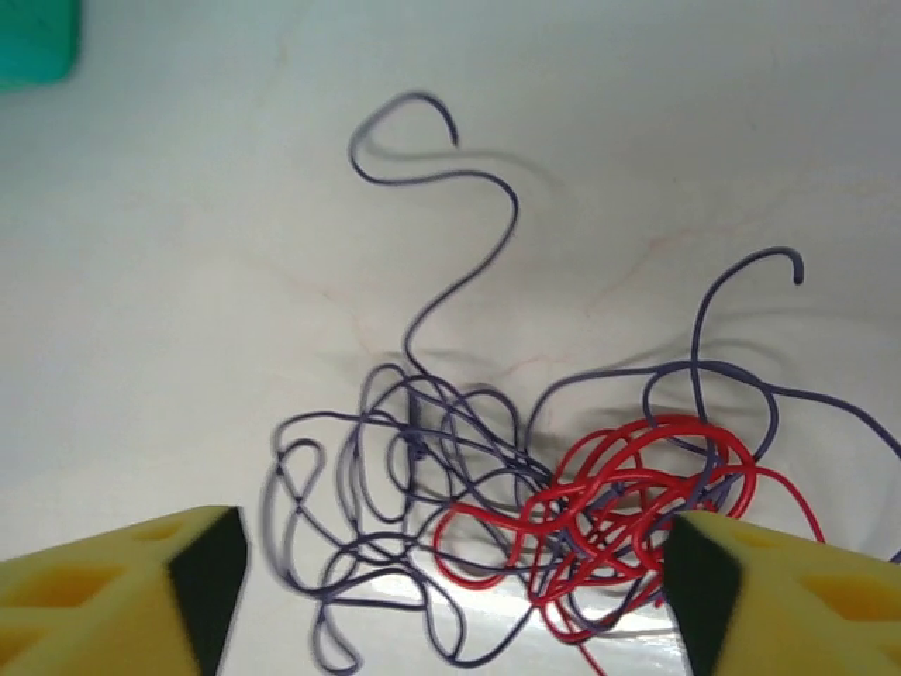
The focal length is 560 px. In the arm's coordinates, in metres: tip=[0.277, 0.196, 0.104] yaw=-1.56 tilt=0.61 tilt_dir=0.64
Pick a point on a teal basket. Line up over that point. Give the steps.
Teal basket: at (38, 28)
Spot straight below the gripper: (562, 446)
Offset right in the picture ≈ -0.229 m
Offset up in the picture ≈ 0.174 m
Picture right, in the arm's axes = (cos(yaw), sin(yaw)) = (cos(-1.56), sin(-1.56)) = (0.011, -1.000)
Picture up, in the arm's axes = (-sin(yaw), cos(yaw)) = (1.000, 0.011)
Move = offset right × picture right + offset up × picture up = -0.229 × (0.011, -1.000) + 0.174 × (1.000, 0.011) = (0.171, 0.231) m
New position = tip + move = (0.277, 0.196) + (0.171, 0.231) = (0.448, 0.427) m
Distance to move = √(0.171² + 0.231²) = 0.287 m
Lined up before moving (within 0.02 m)? 0.287 ≥ 0.02, so no
